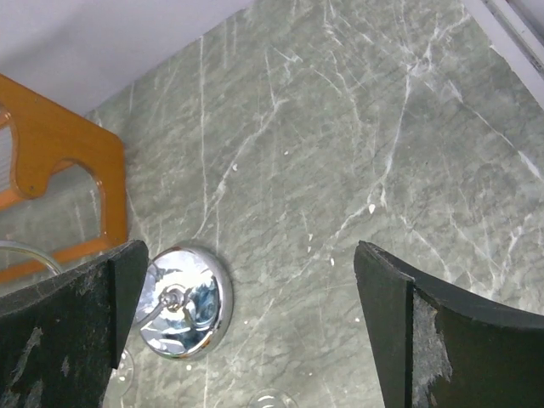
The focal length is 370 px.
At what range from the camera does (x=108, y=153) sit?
0.570 metres

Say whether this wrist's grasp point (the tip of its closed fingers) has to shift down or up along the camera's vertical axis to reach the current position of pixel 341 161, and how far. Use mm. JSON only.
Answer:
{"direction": "up", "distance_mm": 70}

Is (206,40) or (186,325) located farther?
(206,40)

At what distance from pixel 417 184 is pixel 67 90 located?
581 mm

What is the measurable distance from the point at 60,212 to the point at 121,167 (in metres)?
0.153

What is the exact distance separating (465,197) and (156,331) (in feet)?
1.307

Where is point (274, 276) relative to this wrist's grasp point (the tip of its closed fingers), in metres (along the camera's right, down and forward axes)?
(0.011, 0.070, 0.298)

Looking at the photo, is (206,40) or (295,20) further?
(206,40)

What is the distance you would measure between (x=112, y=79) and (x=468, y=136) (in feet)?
1.831

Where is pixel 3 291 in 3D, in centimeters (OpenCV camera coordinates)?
(-48.1, 15.7, 64.4)

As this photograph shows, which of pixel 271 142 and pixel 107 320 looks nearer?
pixel 107 320

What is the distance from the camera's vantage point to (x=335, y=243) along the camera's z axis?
0.427m

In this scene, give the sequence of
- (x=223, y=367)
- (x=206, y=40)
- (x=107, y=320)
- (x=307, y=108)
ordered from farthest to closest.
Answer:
(x=206, y=40)
(x=307, y=108)
(x=223, y=367)
(x=107, y=320)

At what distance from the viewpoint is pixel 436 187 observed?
1.307 feet

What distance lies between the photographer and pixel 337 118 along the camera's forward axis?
0.465m

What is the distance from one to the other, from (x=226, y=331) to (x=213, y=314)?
0.090ft

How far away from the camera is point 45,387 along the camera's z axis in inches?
3.14

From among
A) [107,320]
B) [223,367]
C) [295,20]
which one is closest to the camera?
[107,320]

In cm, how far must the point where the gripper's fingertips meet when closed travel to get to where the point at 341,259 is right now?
28.8

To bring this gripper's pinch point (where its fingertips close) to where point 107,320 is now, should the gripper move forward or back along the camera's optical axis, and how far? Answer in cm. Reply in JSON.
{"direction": "back", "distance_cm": 3.8}

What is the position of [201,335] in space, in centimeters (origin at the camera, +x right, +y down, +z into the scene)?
(-8.6, 15.9, 44.6)

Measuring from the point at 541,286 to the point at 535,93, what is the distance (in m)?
0.195

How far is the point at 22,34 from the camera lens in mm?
517

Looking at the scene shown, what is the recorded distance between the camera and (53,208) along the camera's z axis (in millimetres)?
643

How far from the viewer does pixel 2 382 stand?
0.220ft

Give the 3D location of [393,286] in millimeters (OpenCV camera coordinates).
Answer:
(34, 23, 104)

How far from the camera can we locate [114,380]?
503 millimetres
